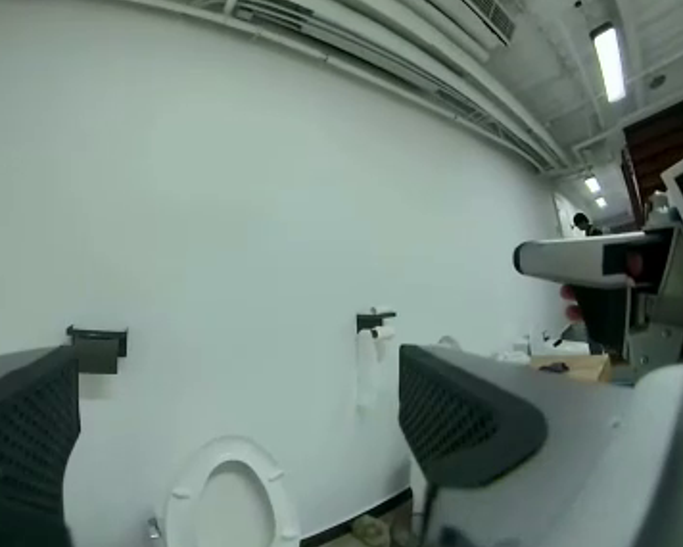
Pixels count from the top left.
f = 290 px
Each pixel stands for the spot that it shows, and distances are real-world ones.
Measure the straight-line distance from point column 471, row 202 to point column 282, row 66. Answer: 175.2 centimeters
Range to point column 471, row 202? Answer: 229.6 centimeters
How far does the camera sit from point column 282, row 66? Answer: 125.7 centimeters
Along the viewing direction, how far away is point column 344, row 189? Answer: 142.2 centimeters
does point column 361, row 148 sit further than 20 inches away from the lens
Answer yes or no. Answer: yes
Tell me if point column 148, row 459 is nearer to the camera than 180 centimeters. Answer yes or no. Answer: yes
